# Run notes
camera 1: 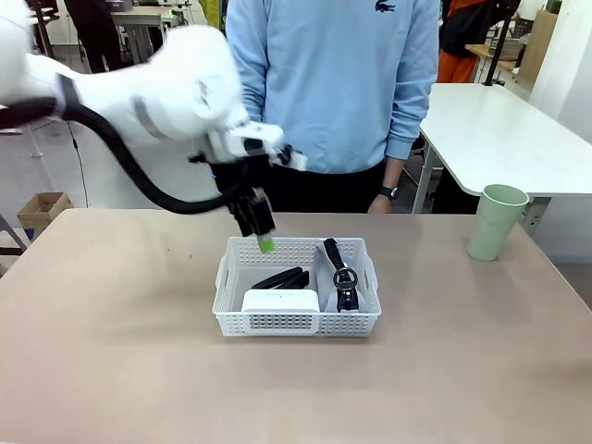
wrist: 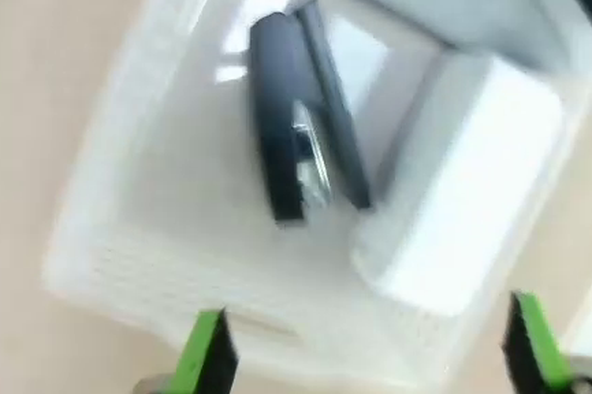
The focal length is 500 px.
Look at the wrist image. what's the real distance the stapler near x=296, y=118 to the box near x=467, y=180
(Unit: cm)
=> 9.0 centimetres
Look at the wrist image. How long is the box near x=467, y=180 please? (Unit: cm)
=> 12.9 centimetres
